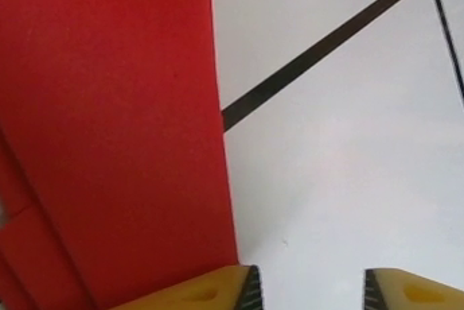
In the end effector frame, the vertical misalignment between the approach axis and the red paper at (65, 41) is 4.5cm up.
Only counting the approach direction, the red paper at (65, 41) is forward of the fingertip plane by 0.6cm.
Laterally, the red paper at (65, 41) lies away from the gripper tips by 3.7cm to the left.
